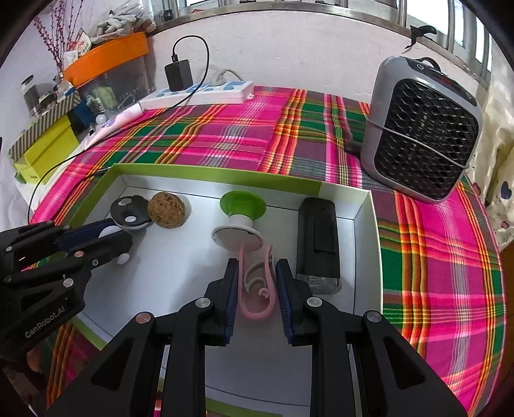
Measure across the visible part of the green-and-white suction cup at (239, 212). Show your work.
Physical size: about 4.0 cm
Endpoints: (236, 250), (241, 190)
Apparent size = sqrt((241 - 236)^2 + (250 - 190)^2) = 60 px
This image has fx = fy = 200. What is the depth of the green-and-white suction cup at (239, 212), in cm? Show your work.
Depth = focal length * physical size / apparent size = 200 * 4.0 / 60 = 13.3 cm
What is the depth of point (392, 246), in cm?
13.4
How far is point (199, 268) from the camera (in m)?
0.13
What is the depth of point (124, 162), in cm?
22.6
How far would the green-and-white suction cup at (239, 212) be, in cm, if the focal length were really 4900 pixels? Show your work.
Depth = focal length * physical size / apparent size = 4900 * 4.0 / 60 = 326.7 cm
